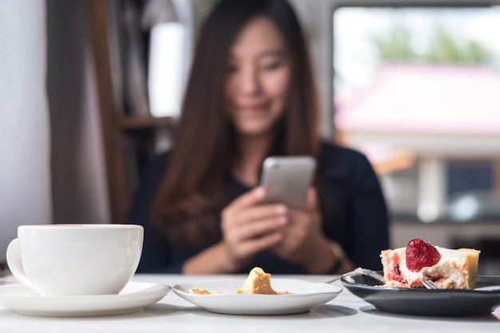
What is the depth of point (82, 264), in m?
0.851
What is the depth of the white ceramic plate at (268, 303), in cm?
81.9
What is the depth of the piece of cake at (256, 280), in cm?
85.8
